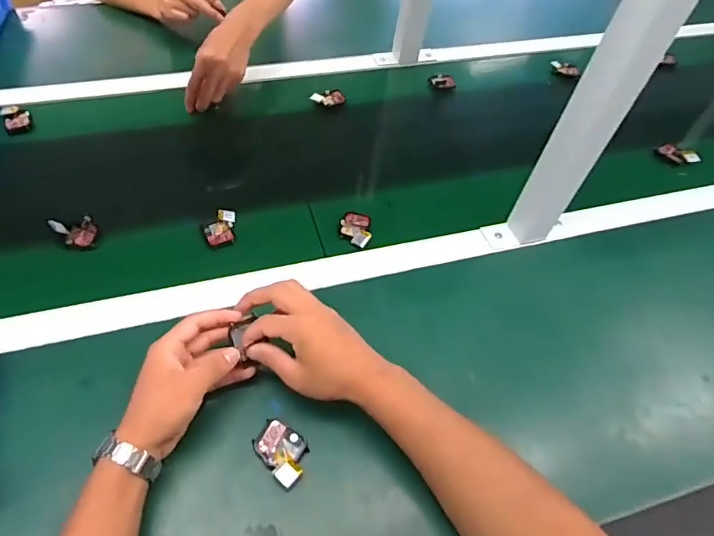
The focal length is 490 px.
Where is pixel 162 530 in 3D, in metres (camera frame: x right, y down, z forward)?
(-0.167, 0.220, 0.431)

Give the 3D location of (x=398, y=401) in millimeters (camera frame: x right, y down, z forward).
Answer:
(34, 110, 431)

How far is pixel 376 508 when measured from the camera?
1.509 feet

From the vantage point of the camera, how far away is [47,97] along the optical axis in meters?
0.707

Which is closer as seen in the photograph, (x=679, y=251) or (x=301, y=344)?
(x=301, y=344)

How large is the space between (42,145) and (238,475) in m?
0.563

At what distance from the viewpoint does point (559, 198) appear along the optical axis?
1.943 ft

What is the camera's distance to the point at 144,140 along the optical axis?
2.508 feet

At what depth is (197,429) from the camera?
0.471 meters

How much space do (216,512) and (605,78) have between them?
0.534 m

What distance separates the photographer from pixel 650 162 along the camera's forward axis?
0.792m

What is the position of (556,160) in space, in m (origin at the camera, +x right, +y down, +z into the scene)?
(0.225, -0.124, 0.560)

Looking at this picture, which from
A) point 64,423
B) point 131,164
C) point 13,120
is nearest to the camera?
point 64,423

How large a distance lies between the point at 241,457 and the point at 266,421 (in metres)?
0.038

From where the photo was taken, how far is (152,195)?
2.597ft

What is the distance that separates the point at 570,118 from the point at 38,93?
29.59 inches

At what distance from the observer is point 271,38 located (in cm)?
104.2

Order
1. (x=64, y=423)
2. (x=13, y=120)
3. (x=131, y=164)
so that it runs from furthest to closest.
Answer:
(x=131, y=164), (x=13, y=120), (x=64, y=423)

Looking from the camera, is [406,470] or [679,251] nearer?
[406,470]

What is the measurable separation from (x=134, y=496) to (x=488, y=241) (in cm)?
47.6

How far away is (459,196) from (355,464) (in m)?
0.423

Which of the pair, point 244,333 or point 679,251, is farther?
point 679,251

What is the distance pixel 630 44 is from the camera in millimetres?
437
